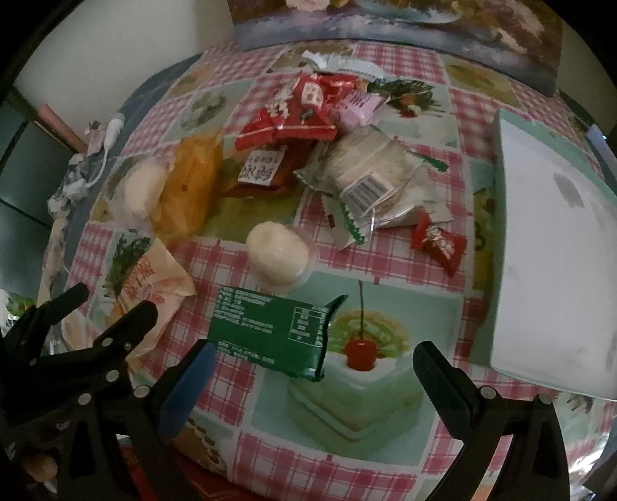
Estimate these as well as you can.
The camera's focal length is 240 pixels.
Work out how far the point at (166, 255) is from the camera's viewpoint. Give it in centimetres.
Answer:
16
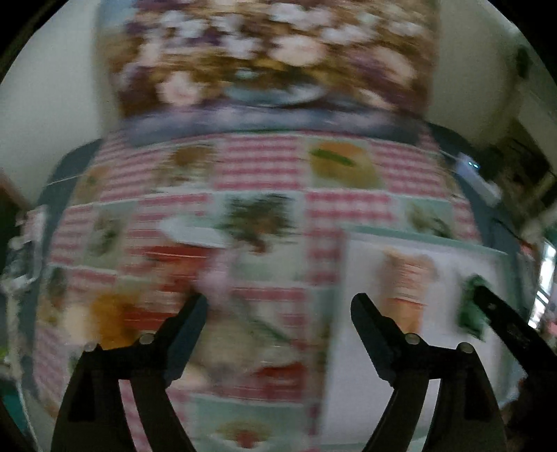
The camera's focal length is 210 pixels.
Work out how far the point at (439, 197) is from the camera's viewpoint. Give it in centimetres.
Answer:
26
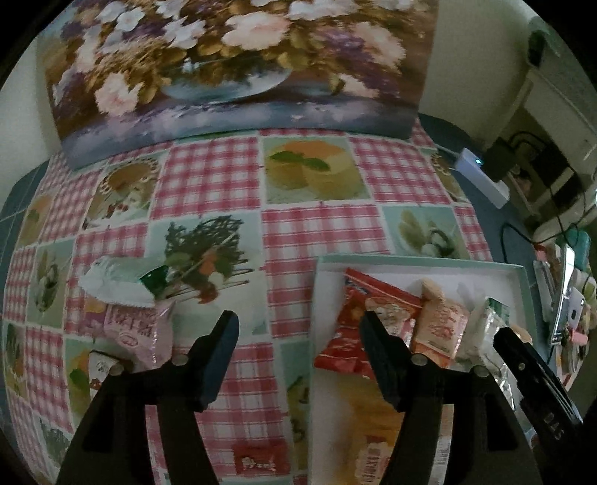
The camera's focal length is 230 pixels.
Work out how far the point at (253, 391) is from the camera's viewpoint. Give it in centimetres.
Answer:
15
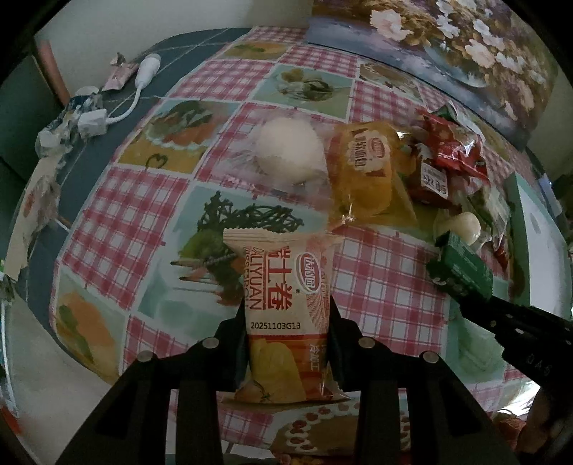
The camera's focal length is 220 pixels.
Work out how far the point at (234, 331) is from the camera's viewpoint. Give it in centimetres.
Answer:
9
